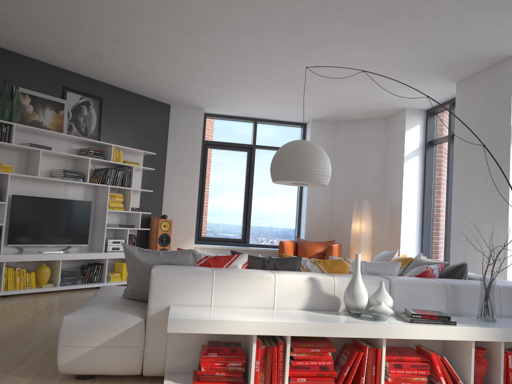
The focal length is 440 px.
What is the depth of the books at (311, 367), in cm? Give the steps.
Edge pixels: (289, 367), (334, 367)
True span ≈ 27.9 cm
Apparent span = 334 - 289 = 45 px
Depth = focal length × true span / apparent span = 440 × 27.9 / 45 = 272.8 cm
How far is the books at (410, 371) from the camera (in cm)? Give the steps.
Edge pixels: (385, 370), (429, 373)
True span ≈ 28.4 cm
Apparent span = √((429 - 385)² + (373 - 370)²) = 44 px
Depth = focal length × true span / apparent span = 440 × 28.4 / 44 = 284.0 cm
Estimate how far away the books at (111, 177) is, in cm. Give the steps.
Edge pixels: (113, 168), (110, 185)
True span ≈ 24.7 cm
Apparent span = √((113 - 110)² + (185 - 168)²) = 17 px
Depth = focal length × true span / apparent span = 440 × 24.7 / 17 = 639.3 cm
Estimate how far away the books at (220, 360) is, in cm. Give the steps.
Edge pixels: (199, 360), (245, 363)
True span ≈ 28.0 cm
Apparent span = √((245 - 199)² + (363 - 360)²) = 46 px
Depth = focal length × true span / apparent span = 440 × 28.0 / 46 = 267.8 cm
